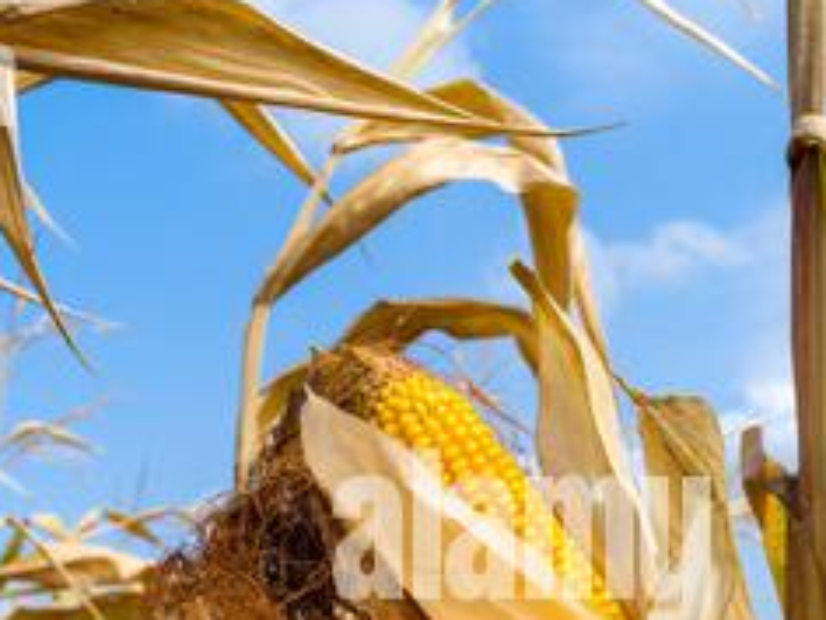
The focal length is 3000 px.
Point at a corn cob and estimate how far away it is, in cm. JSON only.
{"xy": [467, 460], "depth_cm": 122.0}
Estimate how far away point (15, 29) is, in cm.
108.3
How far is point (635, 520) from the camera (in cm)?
117.6
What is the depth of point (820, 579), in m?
1.128
